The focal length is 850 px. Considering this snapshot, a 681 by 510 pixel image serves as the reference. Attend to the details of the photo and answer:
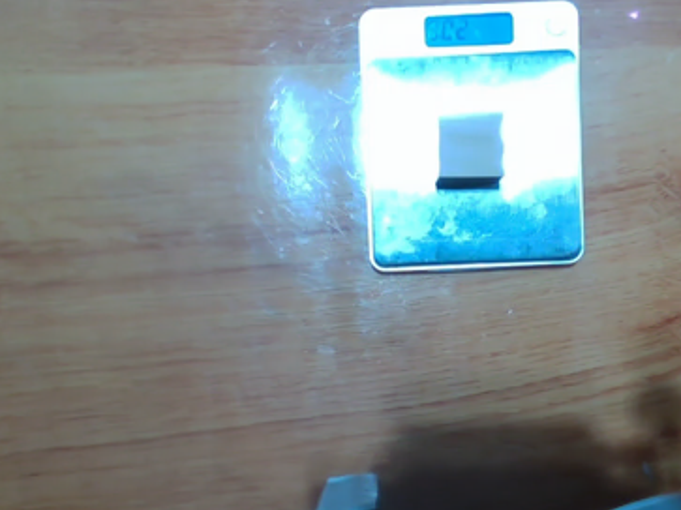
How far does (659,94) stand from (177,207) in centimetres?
24.7

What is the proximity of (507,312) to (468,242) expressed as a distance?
42mm

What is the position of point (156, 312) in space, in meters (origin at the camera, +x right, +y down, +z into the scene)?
(-0.092, 0.029, 0.432)

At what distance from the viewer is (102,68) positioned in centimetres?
43.5

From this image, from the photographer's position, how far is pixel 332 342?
42.6cm

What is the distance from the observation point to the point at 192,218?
0.43 m

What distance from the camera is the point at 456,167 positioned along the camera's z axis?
0.38m

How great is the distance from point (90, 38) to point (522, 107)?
0.709 ft

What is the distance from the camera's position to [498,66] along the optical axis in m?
0.41

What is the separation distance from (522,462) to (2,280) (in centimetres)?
27.6

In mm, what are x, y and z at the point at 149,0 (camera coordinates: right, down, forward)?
(-94, -126, 434)

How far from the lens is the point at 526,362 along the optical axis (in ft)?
1.38

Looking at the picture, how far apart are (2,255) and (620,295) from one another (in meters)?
0.31

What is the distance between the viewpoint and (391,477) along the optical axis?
0.42 m

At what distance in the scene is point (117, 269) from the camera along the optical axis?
17.06 inches

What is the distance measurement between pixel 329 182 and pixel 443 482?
162 millimetres

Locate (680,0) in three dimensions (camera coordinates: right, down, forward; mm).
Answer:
(168, -126, 418)

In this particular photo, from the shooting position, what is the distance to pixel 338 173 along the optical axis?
42.7 centimetres
